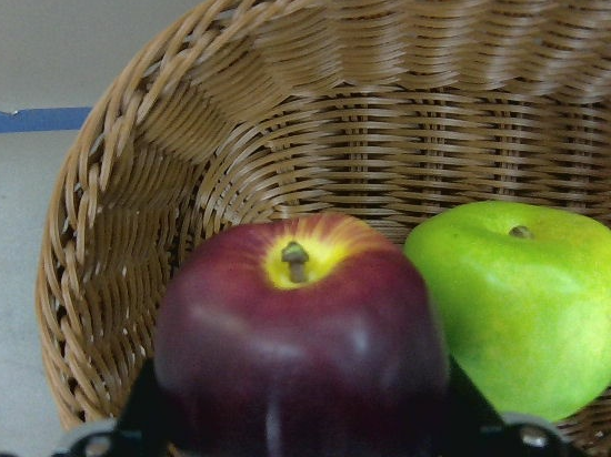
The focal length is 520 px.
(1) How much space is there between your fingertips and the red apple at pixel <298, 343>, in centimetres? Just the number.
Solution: 4.8
